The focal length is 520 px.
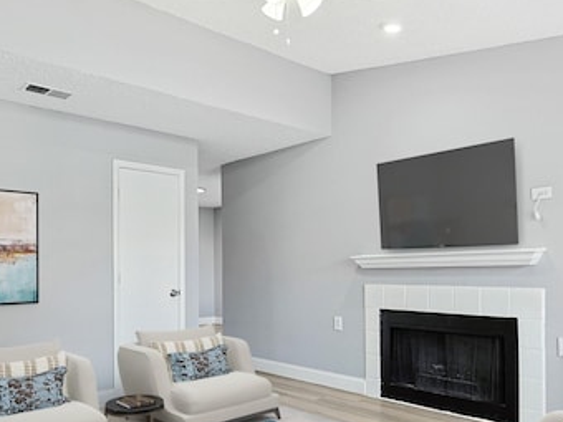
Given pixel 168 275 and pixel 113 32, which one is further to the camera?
pixel 168 275

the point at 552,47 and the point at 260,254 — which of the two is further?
the point at 260,254

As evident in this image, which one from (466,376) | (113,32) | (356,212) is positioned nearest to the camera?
(113,32)

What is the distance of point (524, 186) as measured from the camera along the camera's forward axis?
417 centimetres

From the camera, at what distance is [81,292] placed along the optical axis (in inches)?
177

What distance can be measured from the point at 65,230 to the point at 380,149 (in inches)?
119

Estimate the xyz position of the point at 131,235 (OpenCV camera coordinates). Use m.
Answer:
(-1.46, 0.25, 4.92)

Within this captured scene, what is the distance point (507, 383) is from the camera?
4.13m

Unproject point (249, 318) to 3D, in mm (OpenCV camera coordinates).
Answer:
(-407, 1346, 6291)

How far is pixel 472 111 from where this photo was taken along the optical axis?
14.8ft

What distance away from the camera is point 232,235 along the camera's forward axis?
258 inches

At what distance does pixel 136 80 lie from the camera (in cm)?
383

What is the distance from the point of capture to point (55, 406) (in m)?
3.04

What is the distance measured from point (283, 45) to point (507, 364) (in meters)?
3.21

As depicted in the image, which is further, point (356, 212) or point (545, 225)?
point (356, 212)

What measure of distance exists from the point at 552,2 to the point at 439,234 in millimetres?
1855

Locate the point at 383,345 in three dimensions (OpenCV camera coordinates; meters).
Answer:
(0.97, 1.30, 4.92)

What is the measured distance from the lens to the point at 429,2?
3.70 meters

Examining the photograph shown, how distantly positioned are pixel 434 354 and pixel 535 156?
1.86 meters

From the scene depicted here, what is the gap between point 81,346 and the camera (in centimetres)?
444

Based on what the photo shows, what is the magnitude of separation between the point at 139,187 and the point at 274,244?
5.75 feet

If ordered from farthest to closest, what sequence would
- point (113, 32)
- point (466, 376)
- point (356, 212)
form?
point (356, 212), point (466, 376), point (113, 32)

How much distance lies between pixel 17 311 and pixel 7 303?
0.37 feet
